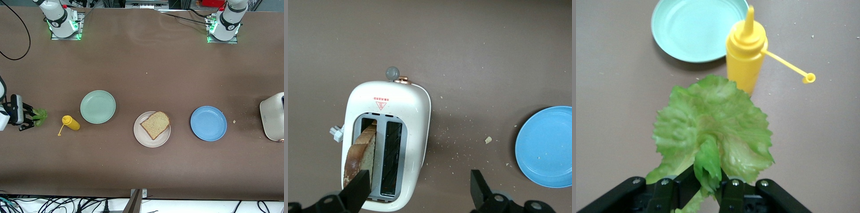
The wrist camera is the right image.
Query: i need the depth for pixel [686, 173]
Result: 12.3 centimeters
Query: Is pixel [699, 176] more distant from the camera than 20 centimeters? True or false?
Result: False
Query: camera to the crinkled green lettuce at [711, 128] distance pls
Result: 15.7 centimeters
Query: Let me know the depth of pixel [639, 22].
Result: 38.1 centimeters
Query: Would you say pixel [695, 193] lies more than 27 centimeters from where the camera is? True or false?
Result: False
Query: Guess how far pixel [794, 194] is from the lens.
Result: 27.1 centimeters
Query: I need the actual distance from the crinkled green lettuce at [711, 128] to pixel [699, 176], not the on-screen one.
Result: 4.8 centimeters
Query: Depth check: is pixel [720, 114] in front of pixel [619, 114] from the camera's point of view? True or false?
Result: True
